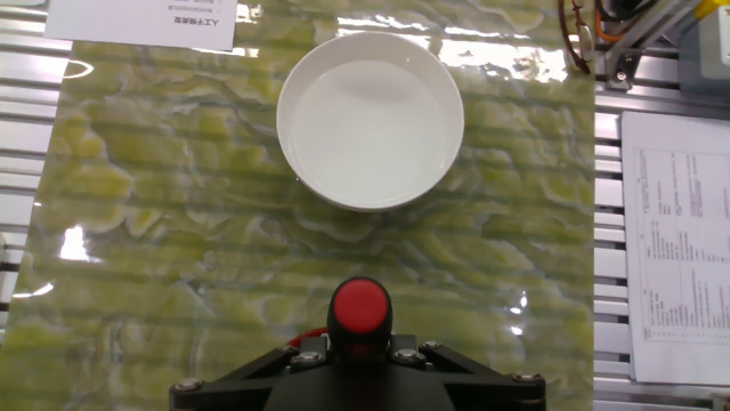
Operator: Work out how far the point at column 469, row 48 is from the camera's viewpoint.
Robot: It's about 613 mm away.
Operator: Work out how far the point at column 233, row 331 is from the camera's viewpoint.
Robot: It's about 530 mm away.
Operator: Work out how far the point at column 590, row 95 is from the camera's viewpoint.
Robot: It's about 611 mm away.
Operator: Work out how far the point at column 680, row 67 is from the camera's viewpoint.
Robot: It's about 623 mm away.
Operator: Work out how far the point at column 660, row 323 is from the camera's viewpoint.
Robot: It's about 560 mm away.
